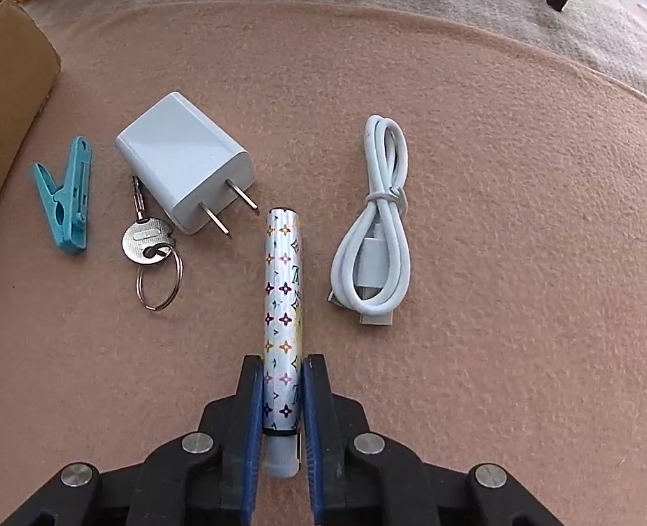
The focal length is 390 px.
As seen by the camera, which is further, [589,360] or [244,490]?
[589,360]

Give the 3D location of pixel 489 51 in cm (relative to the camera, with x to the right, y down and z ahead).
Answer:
(8.8, -10.8, 17.0)

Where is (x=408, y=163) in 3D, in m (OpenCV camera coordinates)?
(0.034, -0.039, 0.151)

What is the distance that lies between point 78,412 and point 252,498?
100 millimetres

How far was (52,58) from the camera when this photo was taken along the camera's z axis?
16.2 cm

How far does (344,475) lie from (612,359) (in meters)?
0.126

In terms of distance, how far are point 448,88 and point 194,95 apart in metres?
0.118

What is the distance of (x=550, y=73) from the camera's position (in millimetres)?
167

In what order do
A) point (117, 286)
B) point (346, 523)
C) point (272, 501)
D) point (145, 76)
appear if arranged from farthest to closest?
1. point (145, 76)
2. point (117, 286)
3. point (272, 501)
4. point (346, 523)

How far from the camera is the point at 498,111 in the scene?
159 millimetres

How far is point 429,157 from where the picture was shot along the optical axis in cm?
15.2

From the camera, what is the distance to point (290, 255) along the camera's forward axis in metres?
0.125

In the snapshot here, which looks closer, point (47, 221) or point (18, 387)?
point (18, 387)

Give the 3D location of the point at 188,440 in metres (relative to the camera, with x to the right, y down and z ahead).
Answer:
(-0.028, 0.038, 0.075)

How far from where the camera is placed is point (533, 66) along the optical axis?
168 mm

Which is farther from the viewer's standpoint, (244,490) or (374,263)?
(374,263)

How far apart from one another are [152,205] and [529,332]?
155 mm

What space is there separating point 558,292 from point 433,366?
60mm

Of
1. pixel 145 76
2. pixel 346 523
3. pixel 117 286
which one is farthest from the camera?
pixel 145 76

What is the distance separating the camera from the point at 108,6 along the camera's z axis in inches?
7.83

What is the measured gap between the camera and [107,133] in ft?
0.528

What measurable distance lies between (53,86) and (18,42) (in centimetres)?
4.5

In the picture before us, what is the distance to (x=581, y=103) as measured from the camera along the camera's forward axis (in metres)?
0.162
